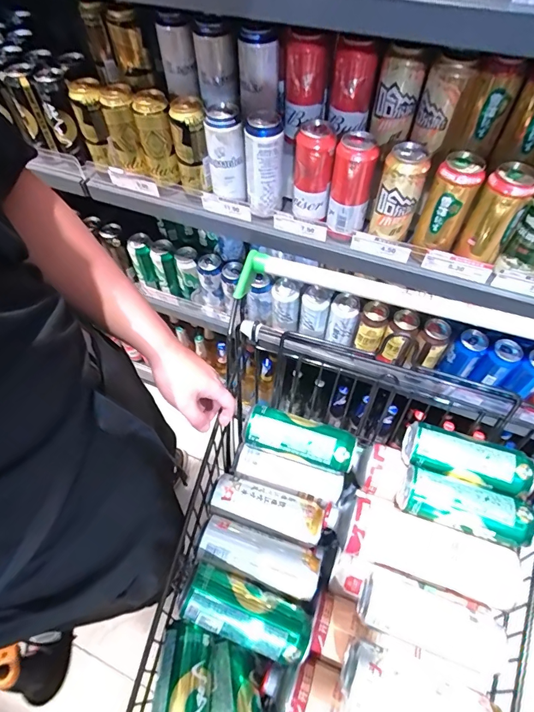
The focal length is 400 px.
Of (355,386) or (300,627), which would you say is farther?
(355,386)

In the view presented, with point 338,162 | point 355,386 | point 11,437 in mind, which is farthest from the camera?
point 355,386

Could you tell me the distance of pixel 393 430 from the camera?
3.649ft

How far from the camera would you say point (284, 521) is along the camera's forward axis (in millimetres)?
567

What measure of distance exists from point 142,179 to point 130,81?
16.8 centimetres

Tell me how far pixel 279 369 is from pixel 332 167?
0.645 metres

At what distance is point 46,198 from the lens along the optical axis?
41.5cm

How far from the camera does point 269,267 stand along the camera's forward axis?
0.630 m

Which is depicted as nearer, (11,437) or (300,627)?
(11,437)

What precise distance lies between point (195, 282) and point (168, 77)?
0.436 m

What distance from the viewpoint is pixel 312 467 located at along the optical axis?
0.606m

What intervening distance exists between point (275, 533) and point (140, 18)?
89.7 cm

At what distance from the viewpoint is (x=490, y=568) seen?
52.0cm

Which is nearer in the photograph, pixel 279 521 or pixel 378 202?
pixel 279 521

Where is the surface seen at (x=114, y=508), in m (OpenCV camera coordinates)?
(-0.150, 0.149, 0.390)

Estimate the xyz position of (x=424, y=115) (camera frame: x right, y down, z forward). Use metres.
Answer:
(0.242, -0.369, 0.610)

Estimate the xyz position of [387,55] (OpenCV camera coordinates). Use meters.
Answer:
(0.174, -0.436, 0.575)

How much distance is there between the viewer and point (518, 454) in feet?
1.798

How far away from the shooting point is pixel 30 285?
33.8cm

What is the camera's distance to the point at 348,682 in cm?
46.3

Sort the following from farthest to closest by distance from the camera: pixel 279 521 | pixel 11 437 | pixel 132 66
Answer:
pixel 132 66 → pixel 279 521 → pixel 11 437

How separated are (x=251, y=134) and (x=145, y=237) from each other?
1.620ft

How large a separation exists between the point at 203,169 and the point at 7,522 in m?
0.659
